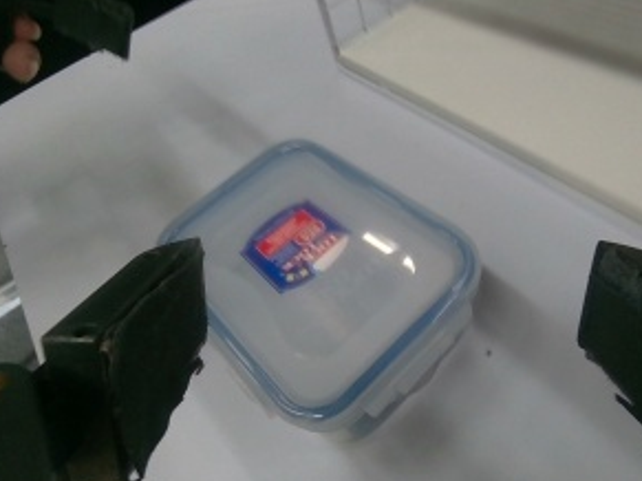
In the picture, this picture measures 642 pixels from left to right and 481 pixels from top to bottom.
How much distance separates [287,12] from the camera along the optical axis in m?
0.433

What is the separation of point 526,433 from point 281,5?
412mm

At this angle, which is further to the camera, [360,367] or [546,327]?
[546,327]

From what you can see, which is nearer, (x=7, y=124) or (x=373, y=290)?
(x=373, y=290)

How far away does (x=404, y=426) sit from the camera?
0.613 feet

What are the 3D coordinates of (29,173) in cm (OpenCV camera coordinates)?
(-22.4, -5.2, 38.0)

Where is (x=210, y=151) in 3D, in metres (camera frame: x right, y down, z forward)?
(-0.076, -0.061, 0.335)

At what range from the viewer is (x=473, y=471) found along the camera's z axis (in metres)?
0.171

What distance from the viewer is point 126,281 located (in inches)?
3.01

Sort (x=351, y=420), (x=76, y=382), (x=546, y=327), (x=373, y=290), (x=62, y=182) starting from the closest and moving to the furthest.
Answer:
(x=76, y=382) → (x=351, y=420) → (x=373, y=290) → (x=546, y=327) → (x=62, y=182)

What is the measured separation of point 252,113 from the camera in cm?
34.9

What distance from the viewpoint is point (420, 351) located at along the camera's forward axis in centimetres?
15.7

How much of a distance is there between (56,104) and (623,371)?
48.4 cm

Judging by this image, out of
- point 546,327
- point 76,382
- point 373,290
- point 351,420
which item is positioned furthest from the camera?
point 546,327

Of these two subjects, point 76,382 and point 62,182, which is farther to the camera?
point 62,182

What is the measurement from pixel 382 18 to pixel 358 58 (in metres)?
0.055

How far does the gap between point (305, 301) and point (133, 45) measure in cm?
41.0

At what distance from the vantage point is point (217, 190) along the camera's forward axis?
226 millimetres

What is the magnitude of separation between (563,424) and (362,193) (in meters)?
0.118

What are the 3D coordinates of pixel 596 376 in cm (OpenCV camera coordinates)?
(10.6, 5.2, 17.8)

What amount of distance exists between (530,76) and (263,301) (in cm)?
20.7

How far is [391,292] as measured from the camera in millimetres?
169

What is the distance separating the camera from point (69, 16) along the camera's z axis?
230mm
